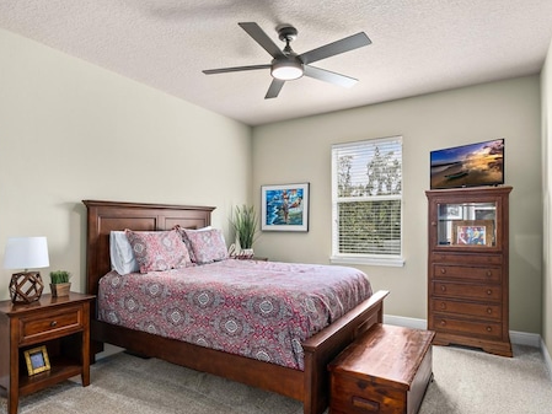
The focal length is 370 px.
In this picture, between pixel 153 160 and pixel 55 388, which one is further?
pixel 153 160

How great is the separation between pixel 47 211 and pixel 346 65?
3.04 m

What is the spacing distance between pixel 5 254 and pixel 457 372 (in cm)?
373

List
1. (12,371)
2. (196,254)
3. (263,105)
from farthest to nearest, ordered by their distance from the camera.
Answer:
(263,105) → (196,254) → (12,371)

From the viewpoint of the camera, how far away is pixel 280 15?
110 inches

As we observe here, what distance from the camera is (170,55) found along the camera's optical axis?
3429 mm

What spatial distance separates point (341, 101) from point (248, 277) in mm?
2728

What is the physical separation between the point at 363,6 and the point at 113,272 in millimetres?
3009

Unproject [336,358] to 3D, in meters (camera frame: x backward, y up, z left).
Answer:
(-2.48, -1.02, -0.40)

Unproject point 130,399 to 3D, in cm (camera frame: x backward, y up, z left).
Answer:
(-266, -143, 107)

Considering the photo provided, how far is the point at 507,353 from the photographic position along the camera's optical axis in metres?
3.58

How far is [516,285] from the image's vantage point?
158 inches

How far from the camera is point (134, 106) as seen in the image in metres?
4.00

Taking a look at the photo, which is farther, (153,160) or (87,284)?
(153,160)

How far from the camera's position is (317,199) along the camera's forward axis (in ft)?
17.4

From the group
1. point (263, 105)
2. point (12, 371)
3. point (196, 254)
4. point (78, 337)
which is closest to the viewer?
point (12, 371)

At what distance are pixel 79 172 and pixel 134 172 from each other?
627 millimetres

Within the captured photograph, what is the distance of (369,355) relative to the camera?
2509 millimetres

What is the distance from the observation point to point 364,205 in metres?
5.01

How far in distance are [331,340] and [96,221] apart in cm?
243

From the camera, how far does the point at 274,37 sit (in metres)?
3.09

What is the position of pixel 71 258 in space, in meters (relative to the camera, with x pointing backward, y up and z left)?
(-3.35, -0.48, 1.88)

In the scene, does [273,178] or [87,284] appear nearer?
[87,284]
